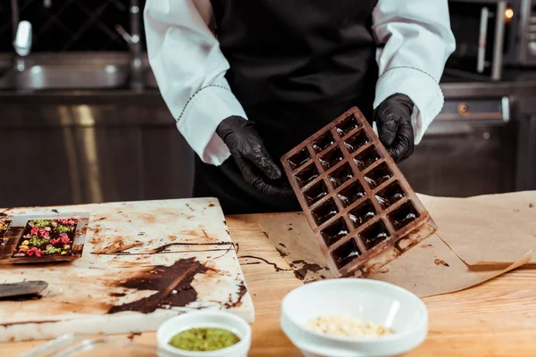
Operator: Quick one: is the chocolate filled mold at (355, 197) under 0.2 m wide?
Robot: yes
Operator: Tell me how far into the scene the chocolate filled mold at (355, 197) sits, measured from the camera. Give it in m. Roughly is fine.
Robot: 1.6
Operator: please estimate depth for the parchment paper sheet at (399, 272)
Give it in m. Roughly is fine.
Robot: 1.6
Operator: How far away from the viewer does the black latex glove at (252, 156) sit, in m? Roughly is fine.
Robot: 1.8
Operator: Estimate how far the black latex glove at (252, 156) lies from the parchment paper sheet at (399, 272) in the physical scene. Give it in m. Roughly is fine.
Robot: 0.4
